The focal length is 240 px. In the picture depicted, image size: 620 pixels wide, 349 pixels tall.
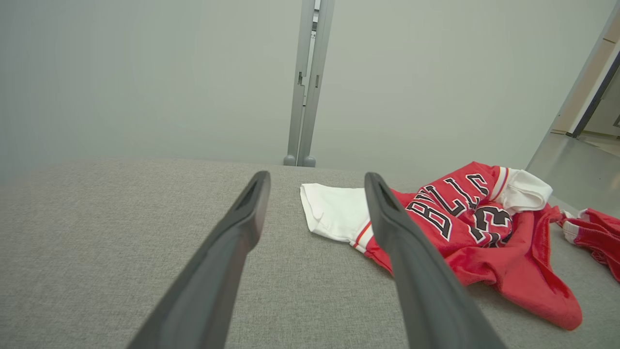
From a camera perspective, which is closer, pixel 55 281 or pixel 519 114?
pixel 55 281

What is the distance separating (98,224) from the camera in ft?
0.849

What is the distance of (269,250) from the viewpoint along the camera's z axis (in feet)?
0.848

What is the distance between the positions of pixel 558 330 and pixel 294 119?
67.4 centimetres

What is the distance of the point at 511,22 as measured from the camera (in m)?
0.691

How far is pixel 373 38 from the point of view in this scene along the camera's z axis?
0.655 m

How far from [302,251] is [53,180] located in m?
0.374

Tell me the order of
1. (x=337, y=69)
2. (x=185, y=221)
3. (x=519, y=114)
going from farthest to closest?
(x=519, y=114)
(x=337, y=69)
(x=185, y=221)

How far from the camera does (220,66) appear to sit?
63.3 centimetres

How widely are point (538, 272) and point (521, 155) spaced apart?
936mm

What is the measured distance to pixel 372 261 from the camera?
0.263 metres

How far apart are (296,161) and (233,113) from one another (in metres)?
0.254

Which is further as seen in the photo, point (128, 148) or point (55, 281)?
point (128, 148)

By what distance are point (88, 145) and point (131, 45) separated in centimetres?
32.6

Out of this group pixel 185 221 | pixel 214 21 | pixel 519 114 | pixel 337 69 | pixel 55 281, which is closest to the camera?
pixel 55 281

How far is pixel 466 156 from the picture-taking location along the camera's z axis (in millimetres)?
908

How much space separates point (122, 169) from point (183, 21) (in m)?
0.415

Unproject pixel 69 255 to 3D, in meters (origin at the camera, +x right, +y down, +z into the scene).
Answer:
(-0.236, 0.088, 0.220)

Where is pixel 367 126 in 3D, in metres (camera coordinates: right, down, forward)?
(0.194, -0.132, 0.782)

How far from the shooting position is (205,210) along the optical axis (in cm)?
30.1

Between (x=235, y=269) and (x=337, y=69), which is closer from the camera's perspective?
(x=235, y=269)

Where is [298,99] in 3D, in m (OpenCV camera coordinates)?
(-0.032, -0.201, 0.710)

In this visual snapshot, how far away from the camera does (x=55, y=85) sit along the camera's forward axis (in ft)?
1.914
